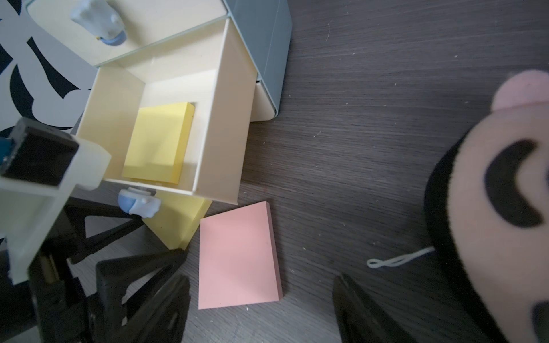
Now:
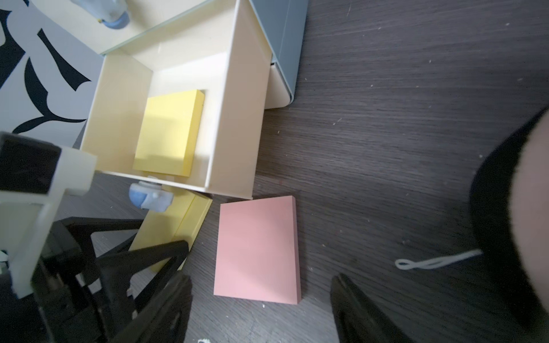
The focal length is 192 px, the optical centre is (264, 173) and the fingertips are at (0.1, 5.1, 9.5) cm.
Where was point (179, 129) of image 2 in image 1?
[170, 138]
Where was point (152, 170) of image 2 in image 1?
[141, 177]
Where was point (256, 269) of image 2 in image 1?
[240, 272]
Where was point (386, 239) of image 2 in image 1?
[359, 241]
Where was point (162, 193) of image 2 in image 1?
[151, 199]
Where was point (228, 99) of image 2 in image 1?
[216, 112]
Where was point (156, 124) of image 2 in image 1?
[147, 133]
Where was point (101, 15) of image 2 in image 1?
[100, 33]
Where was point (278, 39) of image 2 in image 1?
[263, 60]
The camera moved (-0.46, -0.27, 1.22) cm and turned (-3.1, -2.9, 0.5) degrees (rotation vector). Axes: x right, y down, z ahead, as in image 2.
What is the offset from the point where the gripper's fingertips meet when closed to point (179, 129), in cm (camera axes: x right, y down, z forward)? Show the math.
Match in image 1: (170, 138)
Lens distortion: small
With the camera's turn undone = (170, 138) rotated by (3.1, 2.9, -0.5) degrees = (180, 129)
Disparity in x = 180 - 179 = 1 px, too small to triangulate
Depth: about 17.5 cm
Right of the camera: about -7.7 cm
Down from the camera: about -3.7 cm
Offset = (right, down, depth) - fingertips = (-7.7, -3.7, 17.5) - (0.1, 5.1, 9.5) = (-7.8, -8.8, 8.0) cm
Between the fingers? no
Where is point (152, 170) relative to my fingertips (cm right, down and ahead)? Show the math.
Match in image 1: (141, 177)
Lens distortion: small
With the camera's turn undone = (141, 177) rotated by (3.1, 2.9, -0.5) degrees = (154, 168)
Disparity in x = 154 - 152 = 2 px, too small to triangulate
Depth: about 18.4 cm
Right of the camera = (x - centre x) * depth / focal length = (152 - 264) * 18.4 / 192 = -10.7 cm
Down from the camera = (y - centre y) * depth / focal length = (170 - 173) * 18.4 / 192 = -0.3 cm
Offset = (right, down, depth) - fingertips = (-10.7, -0.3, 18.4) - (0.1, 5.1, 9.5) = (-10.8, -5.4, 8.9) cm
Between the fingers? no
